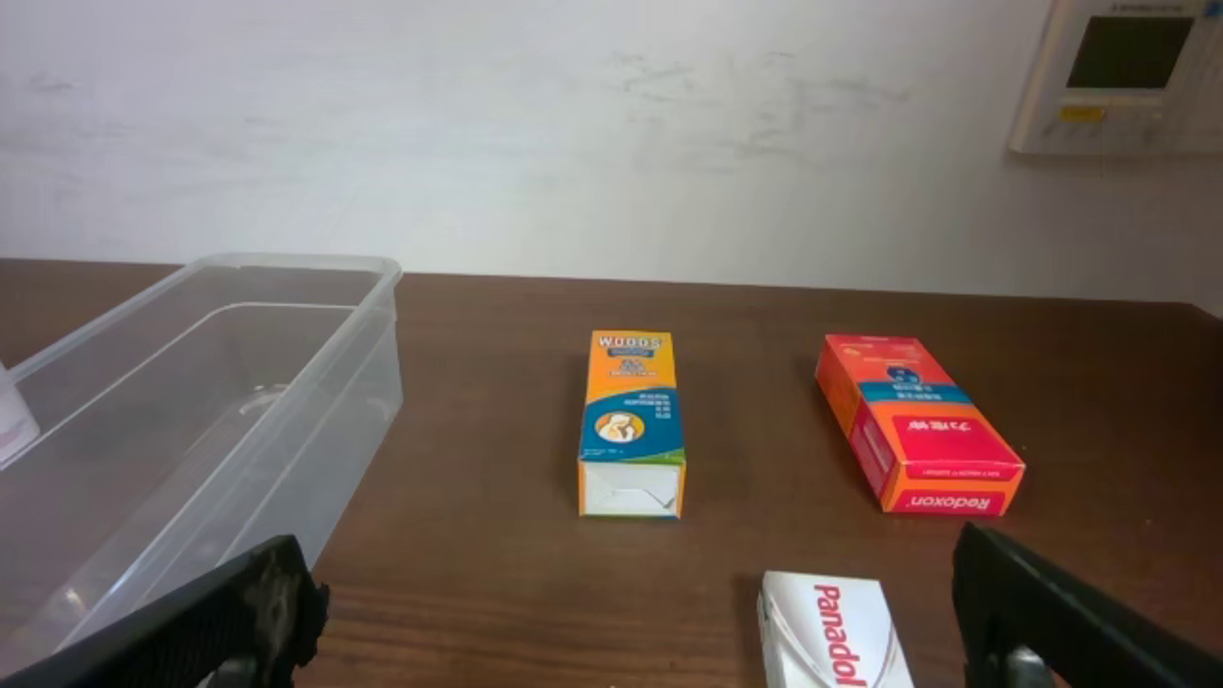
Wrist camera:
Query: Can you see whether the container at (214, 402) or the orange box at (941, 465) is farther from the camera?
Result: The container.
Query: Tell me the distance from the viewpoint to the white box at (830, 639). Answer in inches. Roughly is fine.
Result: 10 in.
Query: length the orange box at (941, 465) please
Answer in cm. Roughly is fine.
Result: 15 cm.
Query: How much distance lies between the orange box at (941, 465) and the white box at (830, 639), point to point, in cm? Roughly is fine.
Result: 13 cm.
